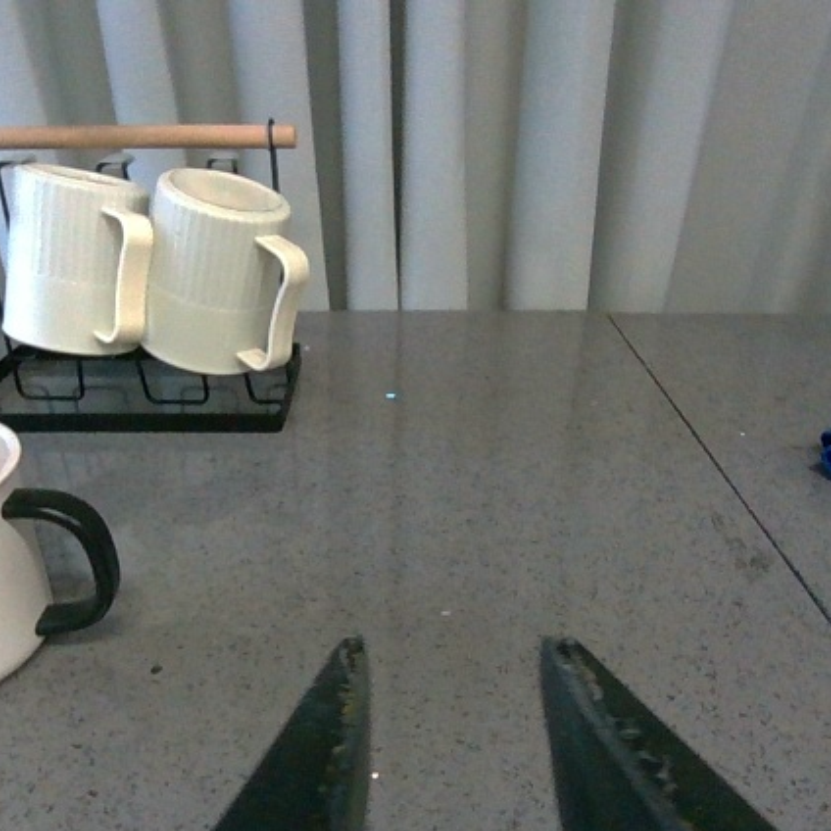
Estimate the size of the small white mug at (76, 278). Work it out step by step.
Physical span ≈ 10.3 cm
Opposite edges: (72, 353), (84, 171)
Span in the image = √((84 − 72)² + (353 − 171)²) = 182 px
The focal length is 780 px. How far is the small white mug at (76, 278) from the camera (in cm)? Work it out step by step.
Distance = focal length × physical span ÷ span in the image = 780 × 10.3 ÷ 182 = 44.1 cm
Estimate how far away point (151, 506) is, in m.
0.433
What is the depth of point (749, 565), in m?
0.378
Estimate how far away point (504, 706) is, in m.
0.302
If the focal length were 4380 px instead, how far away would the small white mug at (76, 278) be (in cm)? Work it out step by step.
Distance = focal length × physical span ÷ span in the image = 4380 × 10.3 ÷ 182 = 247.9 cm
